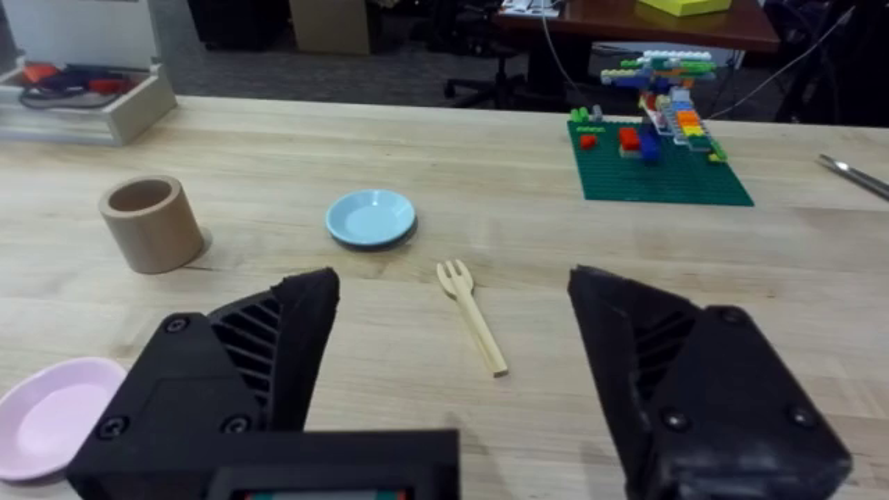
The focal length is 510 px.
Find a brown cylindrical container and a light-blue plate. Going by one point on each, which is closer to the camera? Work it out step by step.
Brown cylindrical container: at (150, 221), depth: about 38.1 cm
Light-blue plate: at (370, 217), depth: about 46.0 cm
Comparison: 38.1 < 46.0
Closer to the camera: brown cylindrical container
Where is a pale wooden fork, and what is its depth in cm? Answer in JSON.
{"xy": [472, 315], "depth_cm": 37.2}
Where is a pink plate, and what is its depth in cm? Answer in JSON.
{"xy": [53, 411], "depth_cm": 30.9}
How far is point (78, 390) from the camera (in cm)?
32.0
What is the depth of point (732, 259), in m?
0.428
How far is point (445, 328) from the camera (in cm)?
36.8
